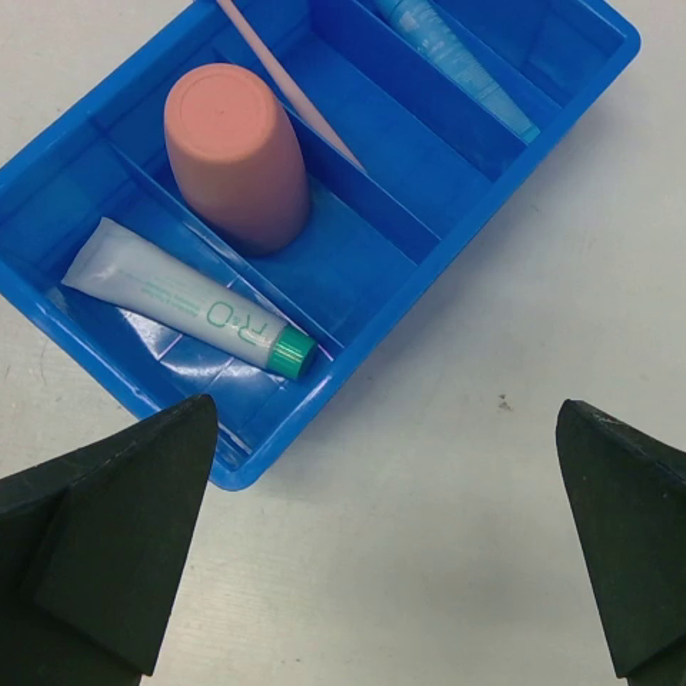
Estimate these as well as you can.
The lateral move that lines the hand up with the light blue toothpaste tube at pixel (416, 20) is 1.7 cm right.
The approach depth from the fingertips to the blue bin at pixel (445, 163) is about 26.2 cm.
The axial distance from the jaws to the whitish toothpaste tube at pixel (123, 270) is 16.7 cm.
Only counting the approach direction, the toothbrush is forward of the fingertip plane by 23.9 cm.
The gripper's remaining advance to be level with the pink cup is 16.2 cm.
